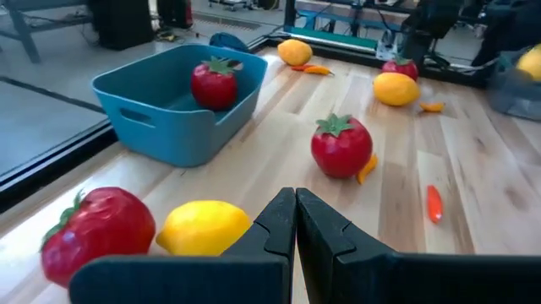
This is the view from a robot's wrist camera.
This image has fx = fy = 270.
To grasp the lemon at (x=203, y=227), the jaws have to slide left.
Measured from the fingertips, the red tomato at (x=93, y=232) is 13.5 centimetres away.
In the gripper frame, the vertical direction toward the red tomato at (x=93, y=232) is down.
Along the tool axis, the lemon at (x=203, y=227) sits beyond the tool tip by 7.0 centimetres.
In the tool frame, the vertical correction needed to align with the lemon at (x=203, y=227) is 6.1 centimetres down.
